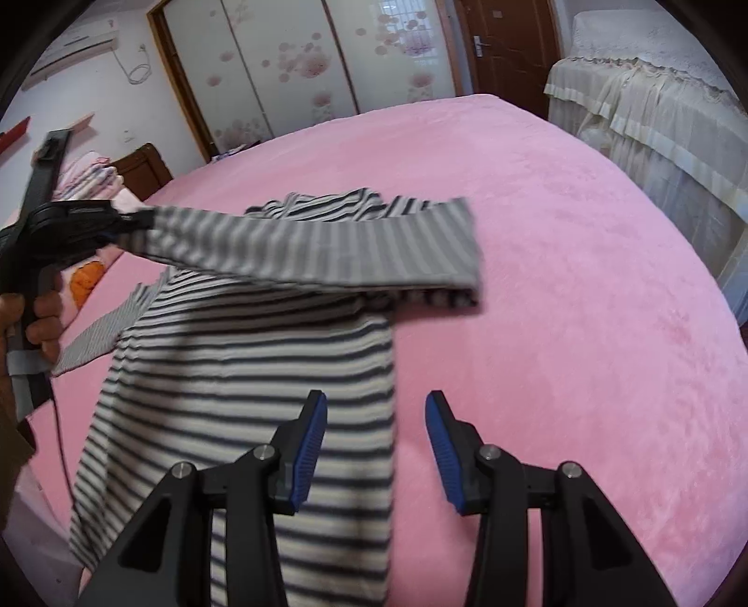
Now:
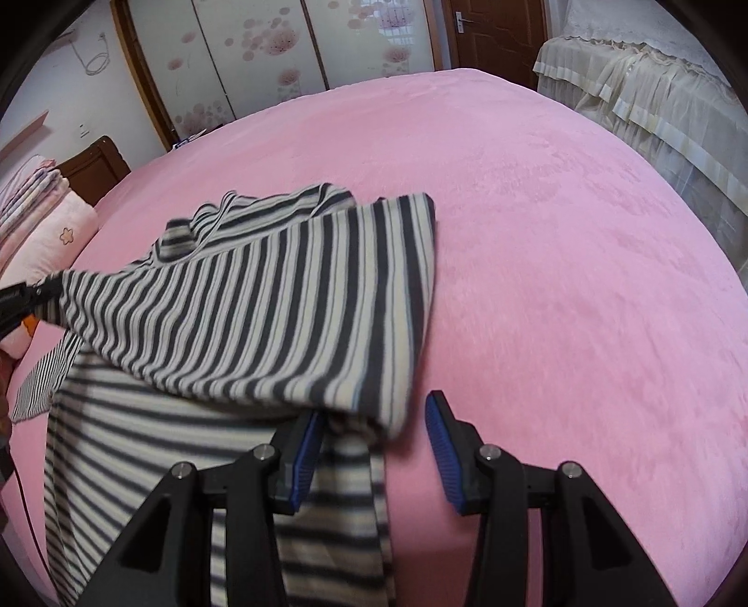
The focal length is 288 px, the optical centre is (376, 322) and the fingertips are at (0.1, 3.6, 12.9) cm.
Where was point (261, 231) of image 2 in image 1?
[321, 217]
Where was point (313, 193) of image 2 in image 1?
[356, 193]
